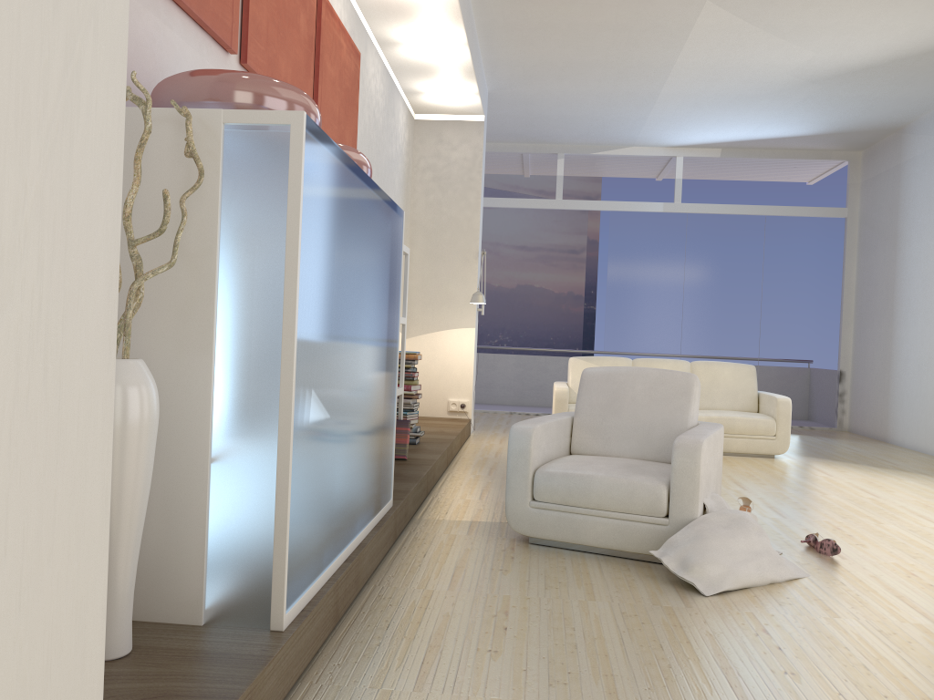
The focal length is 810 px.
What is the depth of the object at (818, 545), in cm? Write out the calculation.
Edge pixels: (805, 538), (840, 551)
Real size: about 18.8 cm
Size in pixels = sqrt((840 - 805)^2 + (551 - 538)^2) = 37 px
Distance from the camera = focal length * real size / size in pixels = 810 * 18.8 / 37 = 411.6 cm
